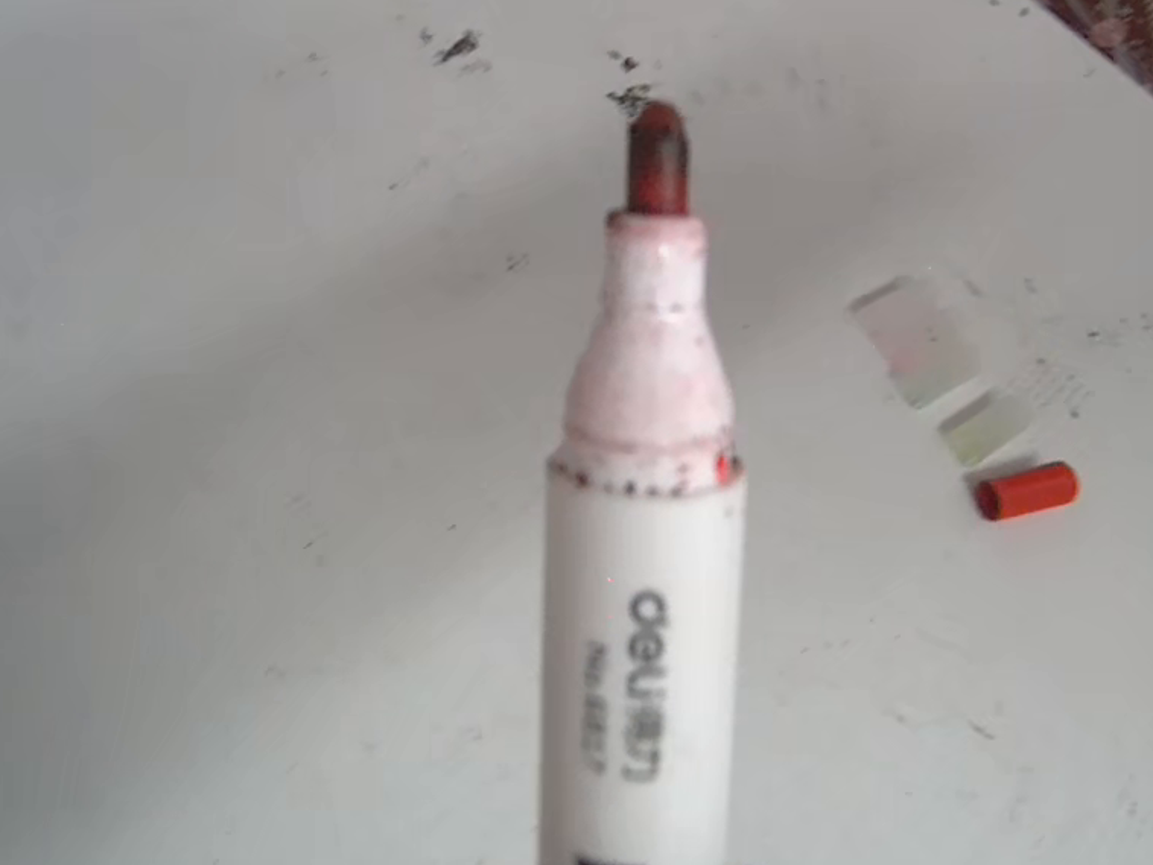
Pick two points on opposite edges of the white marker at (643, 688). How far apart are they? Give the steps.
Real size ≈ 1.4 cm
Edge pixels: (543, 685), (733, 691)
Size in the image = √((733 - 543)² + (691 - 685)²) = 190 px
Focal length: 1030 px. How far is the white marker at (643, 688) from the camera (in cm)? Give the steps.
Distance from the camera = focal length · real size / size in the image = 1030 · 1.4 / 190 = 7.6 cm
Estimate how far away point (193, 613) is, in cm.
30.5
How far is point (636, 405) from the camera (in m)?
0.07
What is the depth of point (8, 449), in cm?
31.7
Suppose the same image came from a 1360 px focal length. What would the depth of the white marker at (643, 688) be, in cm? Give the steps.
Distance from the camera = focal length · real size / size in the image = 1360 · 1.4 / 190 = 10.0 cm
